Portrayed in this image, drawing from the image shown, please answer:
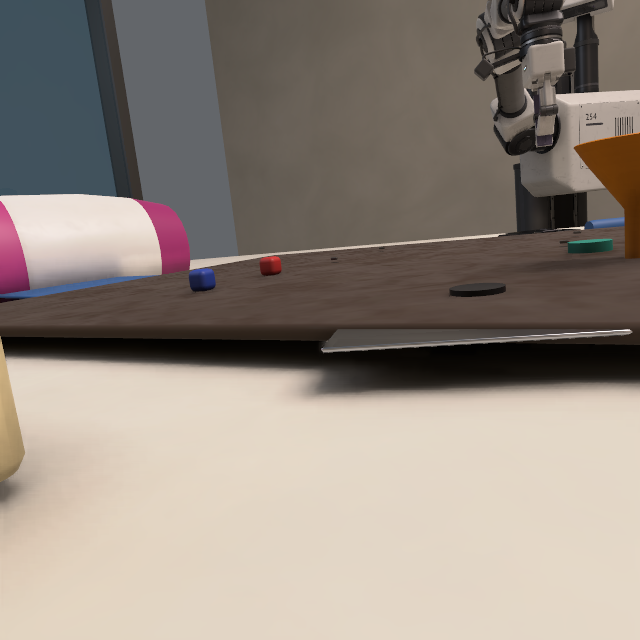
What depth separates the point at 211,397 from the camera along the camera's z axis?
0.216m

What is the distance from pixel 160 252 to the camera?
0.979 m

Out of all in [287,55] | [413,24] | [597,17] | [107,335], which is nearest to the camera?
[107,335]

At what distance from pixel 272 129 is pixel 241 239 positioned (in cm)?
66.7

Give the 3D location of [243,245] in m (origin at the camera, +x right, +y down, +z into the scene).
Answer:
(-0.465, -0.453, 3.298)

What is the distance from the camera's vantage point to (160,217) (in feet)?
3.297

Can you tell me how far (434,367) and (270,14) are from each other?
124.58 inches

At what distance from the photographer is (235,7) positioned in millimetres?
2999

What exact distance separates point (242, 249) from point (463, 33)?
5.426ft

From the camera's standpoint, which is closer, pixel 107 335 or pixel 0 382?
pixel 0 382

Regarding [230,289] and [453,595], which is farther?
[230,289]

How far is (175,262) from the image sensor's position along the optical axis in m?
1.013

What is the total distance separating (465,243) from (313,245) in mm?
2383

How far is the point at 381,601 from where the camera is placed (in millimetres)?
90

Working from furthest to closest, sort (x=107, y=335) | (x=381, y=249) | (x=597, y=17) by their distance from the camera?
(x=597, y=17), (x=381, y=249), (x=107, y=335)

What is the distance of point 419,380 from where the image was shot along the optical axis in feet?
0.685

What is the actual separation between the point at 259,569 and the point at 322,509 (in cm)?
2.3

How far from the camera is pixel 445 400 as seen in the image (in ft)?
0.602

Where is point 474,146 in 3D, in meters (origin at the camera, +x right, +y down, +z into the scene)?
(0.720, -0.809, 2.530)

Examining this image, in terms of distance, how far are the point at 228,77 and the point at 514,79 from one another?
224.6 cm

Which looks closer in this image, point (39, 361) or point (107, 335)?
point (107, 335)

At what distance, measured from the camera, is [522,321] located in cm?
19.9

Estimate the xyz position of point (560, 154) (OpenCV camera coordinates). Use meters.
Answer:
(0.657, -0.452, 1.483)
